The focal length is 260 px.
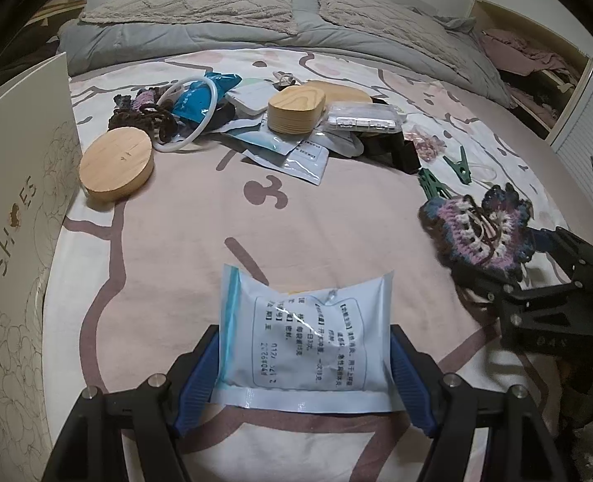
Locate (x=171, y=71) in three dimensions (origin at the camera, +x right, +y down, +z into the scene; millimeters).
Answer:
(-210, -294, 324)

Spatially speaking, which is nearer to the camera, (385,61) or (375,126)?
(375,126)

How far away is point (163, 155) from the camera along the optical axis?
197mm

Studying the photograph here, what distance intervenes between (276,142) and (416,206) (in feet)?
0.424

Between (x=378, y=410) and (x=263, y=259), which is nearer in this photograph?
(x=378, y=410)

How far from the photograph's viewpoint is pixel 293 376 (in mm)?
97

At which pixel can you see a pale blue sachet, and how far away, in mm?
(305, 335), 100 mm

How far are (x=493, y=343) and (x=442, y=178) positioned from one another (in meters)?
0.179

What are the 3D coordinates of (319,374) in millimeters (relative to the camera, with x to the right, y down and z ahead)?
(10, 56, 97)

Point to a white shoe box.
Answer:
(18, 211)

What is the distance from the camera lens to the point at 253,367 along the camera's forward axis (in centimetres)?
9.8

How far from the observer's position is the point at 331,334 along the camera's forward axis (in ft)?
0.329

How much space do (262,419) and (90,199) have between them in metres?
0.204

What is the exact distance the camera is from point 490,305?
134 mm

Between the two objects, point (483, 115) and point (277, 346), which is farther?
point (483, 115)

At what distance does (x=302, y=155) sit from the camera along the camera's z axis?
0.208 metres

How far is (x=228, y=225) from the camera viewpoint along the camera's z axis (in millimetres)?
154

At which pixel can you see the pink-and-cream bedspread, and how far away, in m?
(180, 227), 0.149 m

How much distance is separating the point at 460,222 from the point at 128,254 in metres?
0.224

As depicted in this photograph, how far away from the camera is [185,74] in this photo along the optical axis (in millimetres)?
323
